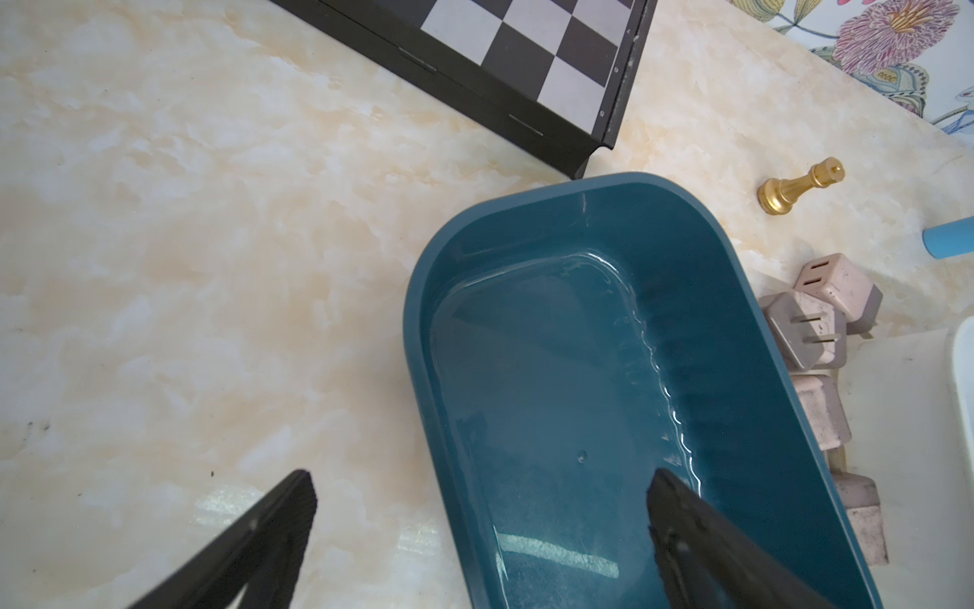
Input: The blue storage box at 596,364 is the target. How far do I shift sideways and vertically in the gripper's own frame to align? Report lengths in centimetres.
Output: right by 6.7, down by 3.6
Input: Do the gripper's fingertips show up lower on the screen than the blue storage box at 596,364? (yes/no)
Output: yes
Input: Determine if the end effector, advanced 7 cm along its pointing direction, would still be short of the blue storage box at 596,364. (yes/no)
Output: yes
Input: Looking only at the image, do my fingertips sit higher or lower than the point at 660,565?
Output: higher
